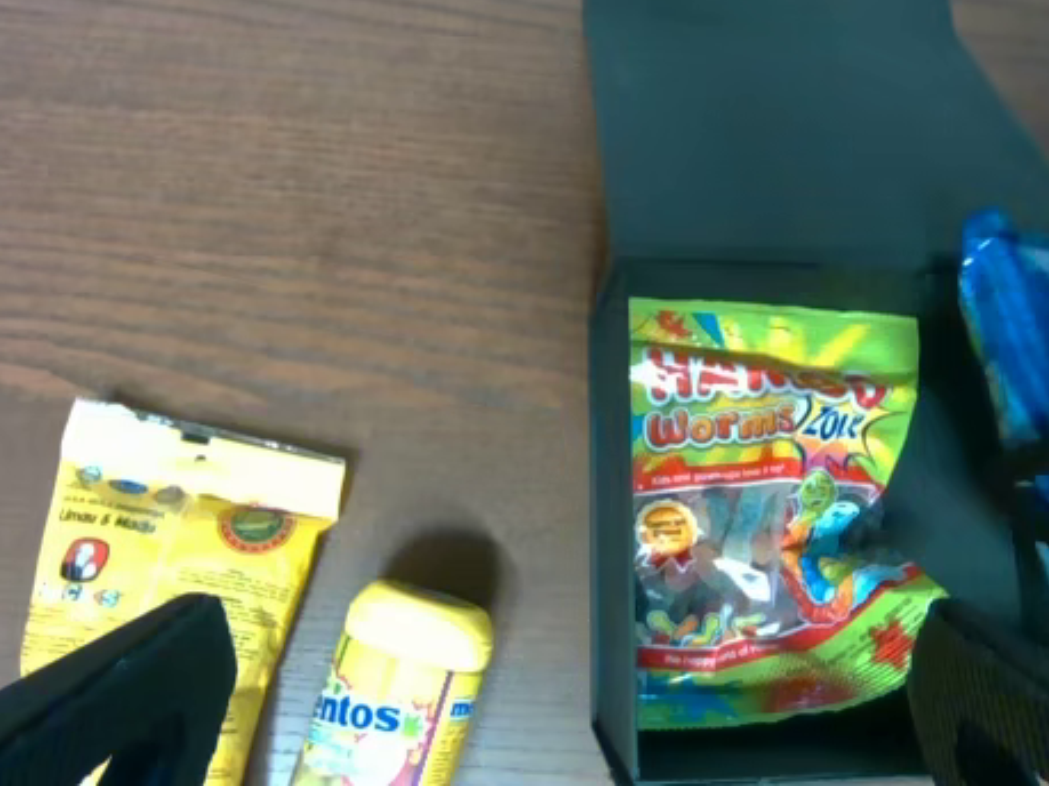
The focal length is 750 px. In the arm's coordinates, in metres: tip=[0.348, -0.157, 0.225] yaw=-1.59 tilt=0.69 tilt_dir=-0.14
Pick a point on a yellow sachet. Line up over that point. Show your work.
Yellow sachet: at (183, 560)
Going straight down, the gripper lands at: (509, 574)
Gap right in the image ≈ -0.126 m
Gap up in the image ≈ 0.006 m
Image right, in the arm's axes = (cos(yaw), sin(yaw)) = (cos(-1.59), sin(-1.59)) = (-0.019, -1.000)
Image up, in the arm's axes = (-sin(yaw), cos(yaw)) = (1.000, -0.019)
Move = gap right * image right + gap up * image up = -0.126 * (-0.019, -1.000) + 0.006 * (1.000, -0.019) = (0.008, 0.126) m
New position = tip + move = (0.348, -0.157) + (0.008, 0.126) = (0.356, -0.031) m
Distance to move = sqrt(0.008^2 + 0.126^2) = 0.126 m
Lined up already (within 0.02 m)? 0.126 >= 0.02, so no
